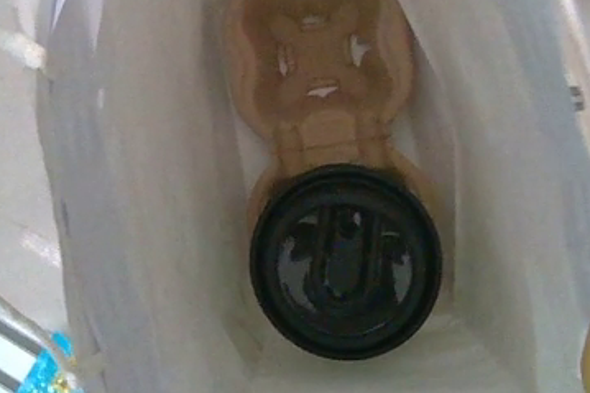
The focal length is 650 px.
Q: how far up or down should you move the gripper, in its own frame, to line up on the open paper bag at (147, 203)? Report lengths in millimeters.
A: Down 61 mm.
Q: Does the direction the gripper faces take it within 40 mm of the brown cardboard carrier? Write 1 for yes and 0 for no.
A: 0
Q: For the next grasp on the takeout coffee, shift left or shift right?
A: Right.
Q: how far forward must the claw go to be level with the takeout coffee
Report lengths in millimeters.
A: 157 mm.
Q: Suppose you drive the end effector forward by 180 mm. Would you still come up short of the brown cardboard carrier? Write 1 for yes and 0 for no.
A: 1
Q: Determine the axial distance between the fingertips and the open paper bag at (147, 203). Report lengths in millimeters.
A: 118 mm.
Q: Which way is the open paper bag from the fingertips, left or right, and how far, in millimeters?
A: Left 41 mm.
